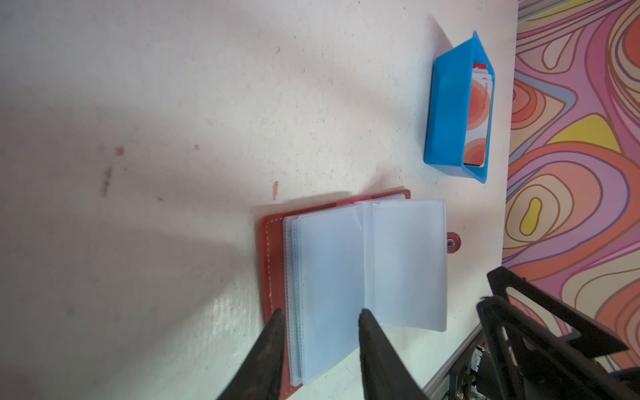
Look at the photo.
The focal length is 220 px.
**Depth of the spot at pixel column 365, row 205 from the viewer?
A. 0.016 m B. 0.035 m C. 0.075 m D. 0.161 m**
D

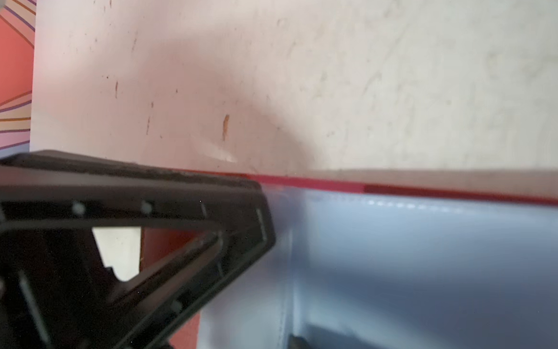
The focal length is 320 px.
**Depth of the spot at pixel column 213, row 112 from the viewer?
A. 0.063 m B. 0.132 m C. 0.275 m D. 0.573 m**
B

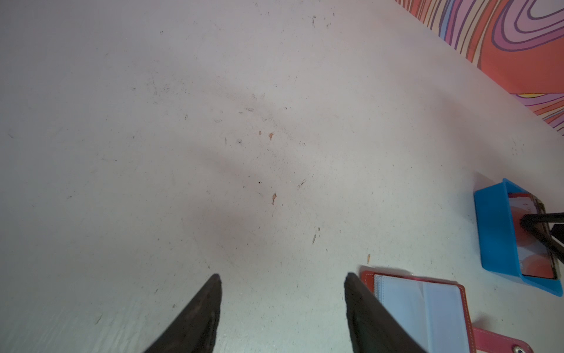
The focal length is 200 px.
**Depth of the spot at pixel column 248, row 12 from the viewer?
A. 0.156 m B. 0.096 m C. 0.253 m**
C

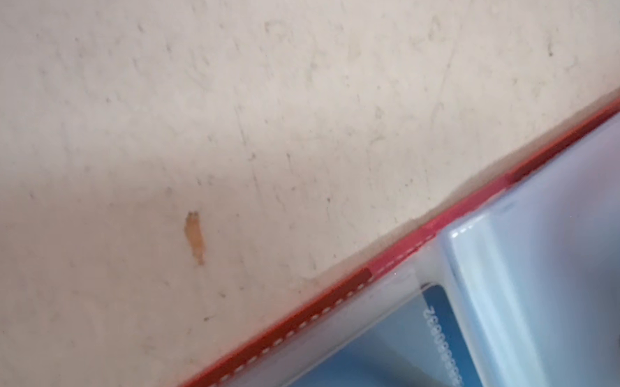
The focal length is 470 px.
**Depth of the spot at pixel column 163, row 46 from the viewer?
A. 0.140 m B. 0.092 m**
B

